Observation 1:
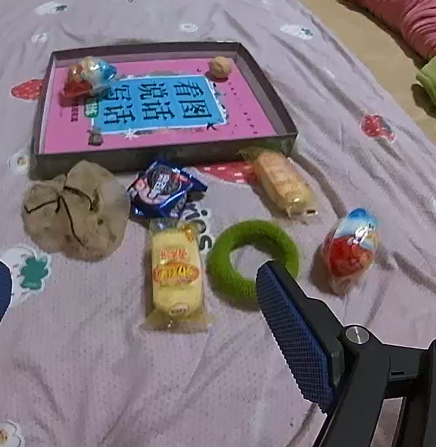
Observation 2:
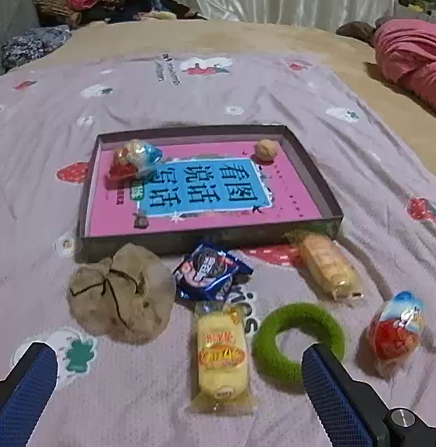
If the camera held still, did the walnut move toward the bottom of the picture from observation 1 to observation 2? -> yes
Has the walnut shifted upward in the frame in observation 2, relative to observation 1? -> no
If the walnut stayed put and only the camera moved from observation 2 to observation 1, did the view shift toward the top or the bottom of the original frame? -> the bottom
